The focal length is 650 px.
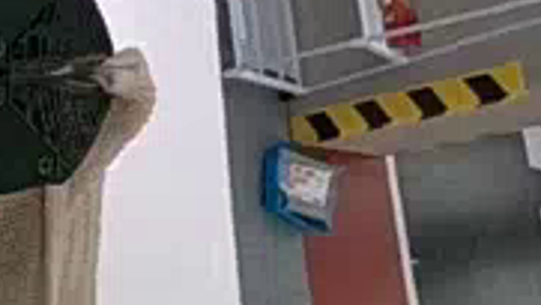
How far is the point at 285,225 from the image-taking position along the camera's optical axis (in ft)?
6.959

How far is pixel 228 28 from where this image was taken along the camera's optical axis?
200.4 centimetres

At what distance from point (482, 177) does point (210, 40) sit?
4212mm

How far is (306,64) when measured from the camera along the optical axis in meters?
2.196

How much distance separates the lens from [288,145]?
7.223ft

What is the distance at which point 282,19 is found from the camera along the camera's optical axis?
2.196 meters

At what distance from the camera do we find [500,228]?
4.553 m

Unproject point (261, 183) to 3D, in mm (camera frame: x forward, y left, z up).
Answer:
(2035, 22, -91)

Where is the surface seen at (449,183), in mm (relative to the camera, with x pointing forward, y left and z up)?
(3775, -1057, -180)

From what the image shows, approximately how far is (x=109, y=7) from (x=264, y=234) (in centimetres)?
161.5

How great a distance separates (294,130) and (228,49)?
0.407 meters

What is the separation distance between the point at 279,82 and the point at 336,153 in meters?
0.609

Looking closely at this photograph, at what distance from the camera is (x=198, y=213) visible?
465 millimetres

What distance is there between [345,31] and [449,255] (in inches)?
71.32

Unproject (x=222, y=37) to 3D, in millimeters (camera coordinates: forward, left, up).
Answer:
(1975, 143, 355)

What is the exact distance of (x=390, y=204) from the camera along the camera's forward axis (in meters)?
2.907

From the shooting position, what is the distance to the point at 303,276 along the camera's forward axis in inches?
84.61

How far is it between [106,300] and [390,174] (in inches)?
104.98
